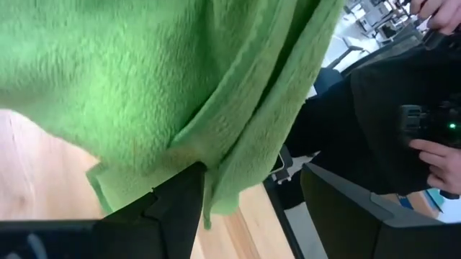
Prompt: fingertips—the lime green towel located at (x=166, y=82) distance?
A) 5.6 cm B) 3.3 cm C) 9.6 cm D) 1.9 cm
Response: A

